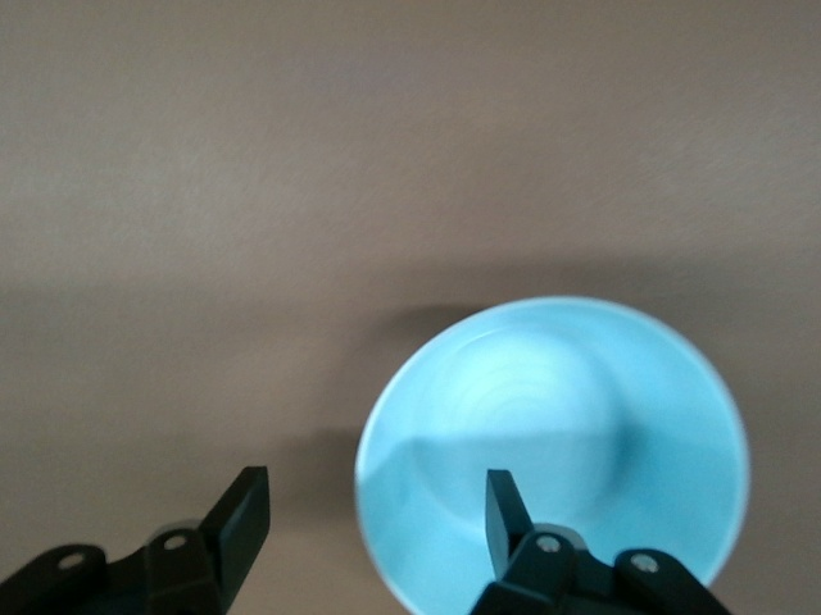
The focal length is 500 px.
[request] Forward distance along the tool axis, fingertips to the sky-blue bowl at (554, 449)? Use m.
[reply] 0.032 m
[request] Move the jaws to point at the sky-blue bowl at (554, 449): how far each way? Use m.
[reply] right 0.067 m / up 0.001 m
